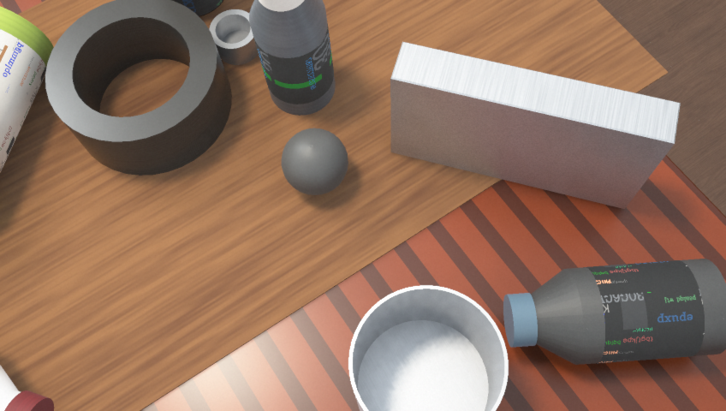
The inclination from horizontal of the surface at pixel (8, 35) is 44°.
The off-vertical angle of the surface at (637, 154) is 0°.
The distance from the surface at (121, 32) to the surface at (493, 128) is 259mm.
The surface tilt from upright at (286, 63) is 0°.
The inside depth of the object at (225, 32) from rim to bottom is 18mm.
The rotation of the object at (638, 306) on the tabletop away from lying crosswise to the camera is 4°.
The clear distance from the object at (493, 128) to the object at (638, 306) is 45mm.
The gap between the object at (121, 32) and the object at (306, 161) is 54mm.
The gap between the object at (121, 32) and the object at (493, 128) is 116mm.
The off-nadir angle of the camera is 23°.
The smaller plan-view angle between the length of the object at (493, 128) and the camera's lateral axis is 16°.
